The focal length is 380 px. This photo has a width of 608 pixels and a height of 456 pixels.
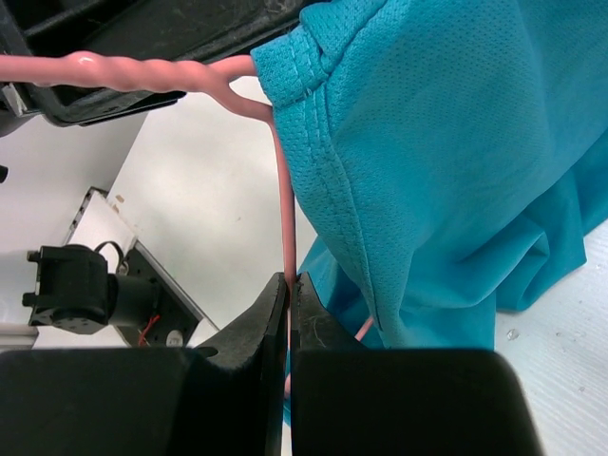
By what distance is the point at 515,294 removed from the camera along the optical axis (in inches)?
9.72

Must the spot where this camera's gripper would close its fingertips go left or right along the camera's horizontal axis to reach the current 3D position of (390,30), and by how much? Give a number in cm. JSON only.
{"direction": "right", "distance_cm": 2.4}

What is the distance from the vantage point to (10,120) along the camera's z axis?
184 millimetres

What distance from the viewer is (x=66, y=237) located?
2.356 ft

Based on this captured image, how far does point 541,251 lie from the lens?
242 mm

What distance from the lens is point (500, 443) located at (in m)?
0.029

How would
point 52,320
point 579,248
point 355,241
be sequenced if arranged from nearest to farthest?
point 355,241 → point 579,248 → point 52,320

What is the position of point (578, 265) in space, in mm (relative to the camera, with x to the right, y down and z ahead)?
(172, 22, 234)

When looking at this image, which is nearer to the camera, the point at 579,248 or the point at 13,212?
the point at 579,248

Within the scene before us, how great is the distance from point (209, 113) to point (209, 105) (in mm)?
13

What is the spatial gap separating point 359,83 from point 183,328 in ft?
1.378

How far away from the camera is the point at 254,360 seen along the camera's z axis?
0.217ft

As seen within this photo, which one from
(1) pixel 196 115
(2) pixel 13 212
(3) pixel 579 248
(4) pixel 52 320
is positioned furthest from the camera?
(2) pixel 13 212

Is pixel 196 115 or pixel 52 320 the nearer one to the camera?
pixel 52 320

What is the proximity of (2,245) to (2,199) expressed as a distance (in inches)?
3.46

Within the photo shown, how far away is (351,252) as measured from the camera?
115 mm

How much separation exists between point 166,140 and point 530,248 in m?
0.526

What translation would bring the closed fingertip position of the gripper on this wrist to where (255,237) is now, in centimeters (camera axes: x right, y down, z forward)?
(-5.2, -1.2, 27.4)

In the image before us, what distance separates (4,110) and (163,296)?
1.137 feet

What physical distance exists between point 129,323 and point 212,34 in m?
0.445

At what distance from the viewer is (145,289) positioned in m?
0.473

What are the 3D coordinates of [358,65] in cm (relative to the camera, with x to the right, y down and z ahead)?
(1.2, -3.8, 8.7)

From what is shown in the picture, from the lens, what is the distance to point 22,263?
682 millimetres

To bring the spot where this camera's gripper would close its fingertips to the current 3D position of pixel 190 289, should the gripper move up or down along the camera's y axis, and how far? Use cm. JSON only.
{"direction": "down", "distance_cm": 5.4}

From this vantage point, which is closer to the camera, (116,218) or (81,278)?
(81,278)

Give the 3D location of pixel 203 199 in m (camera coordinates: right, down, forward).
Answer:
(-0.135, -0.041, 0.496)

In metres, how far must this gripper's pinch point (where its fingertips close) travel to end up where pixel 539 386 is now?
0.199
